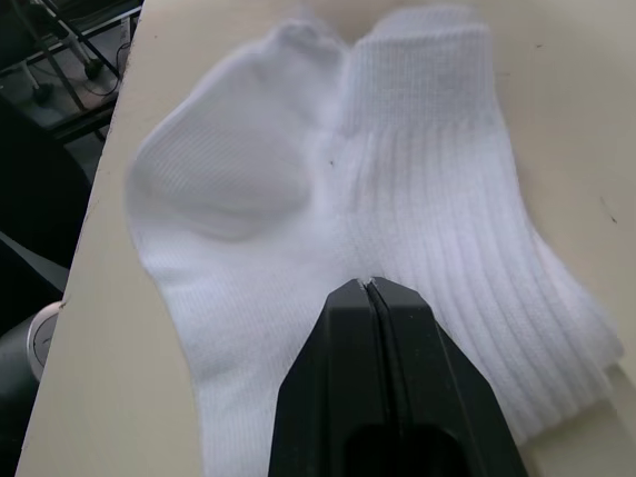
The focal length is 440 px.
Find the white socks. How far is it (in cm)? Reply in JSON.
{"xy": [421, 204], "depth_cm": 10.7}
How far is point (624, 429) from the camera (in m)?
0.082
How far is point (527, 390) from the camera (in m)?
0.080
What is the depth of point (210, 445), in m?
0.092
